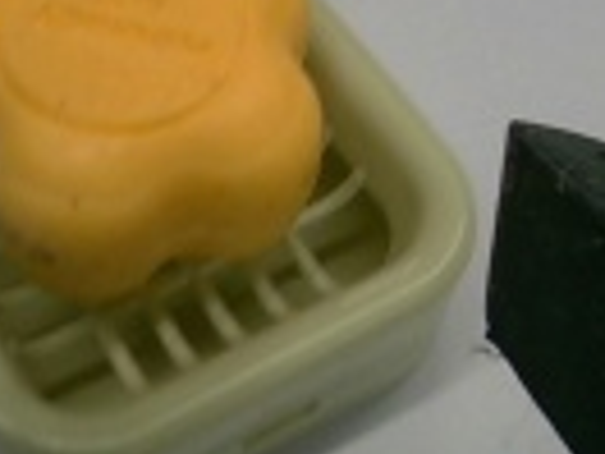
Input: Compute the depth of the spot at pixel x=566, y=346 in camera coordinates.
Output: I'd estimate 9.7 cm.
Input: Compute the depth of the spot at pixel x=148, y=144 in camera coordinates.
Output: I'd estimate 13.6 cm.
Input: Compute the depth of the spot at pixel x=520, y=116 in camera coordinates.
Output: I'd estimate 21.1 cm.
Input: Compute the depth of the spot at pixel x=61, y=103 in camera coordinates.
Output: I'd estimate 13.5 cm.
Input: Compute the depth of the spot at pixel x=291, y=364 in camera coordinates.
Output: I'd estimate 14.4 cm.
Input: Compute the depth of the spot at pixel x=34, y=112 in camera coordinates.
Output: I'd estimate 13.5 cm.
